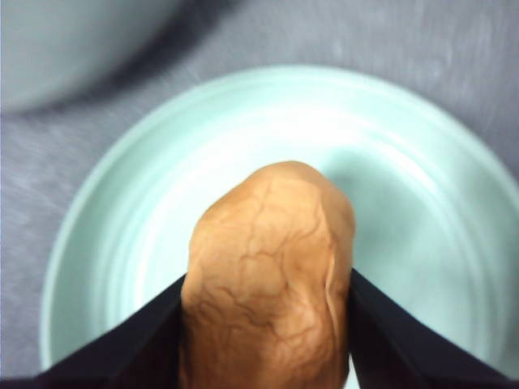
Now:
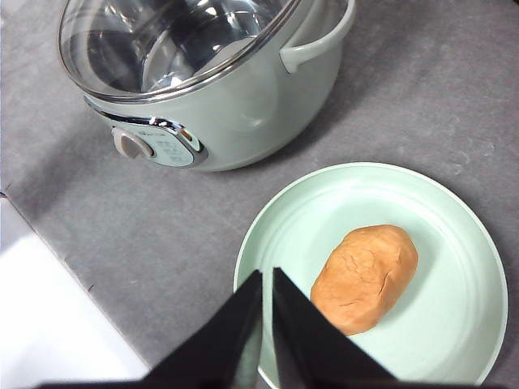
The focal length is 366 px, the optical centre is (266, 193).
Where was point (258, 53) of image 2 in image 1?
out of view
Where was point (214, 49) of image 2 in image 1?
out of view
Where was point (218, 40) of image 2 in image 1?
out of view
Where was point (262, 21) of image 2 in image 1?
out of view
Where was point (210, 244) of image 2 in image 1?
[23, 245]
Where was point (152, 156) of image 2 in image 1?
out of view
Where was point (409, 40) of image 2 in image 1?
out of view
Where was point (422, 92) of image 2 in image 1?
out of view
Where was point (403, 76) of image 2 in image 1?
out of view
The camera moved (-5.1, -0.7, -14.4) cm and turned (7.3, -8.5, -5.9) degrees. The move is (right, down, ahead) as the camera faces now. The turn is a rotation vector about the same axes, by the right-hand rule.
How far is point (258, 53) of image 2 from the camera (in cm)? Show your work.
Match in image 1: out of view, so can't triangulate
Estimated depth ~ 25.9 cm
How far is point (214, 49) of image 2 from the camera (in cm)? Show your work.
Match in image 1: out of view, so can't triangulate
Estimated depth ~ 42.9 cm
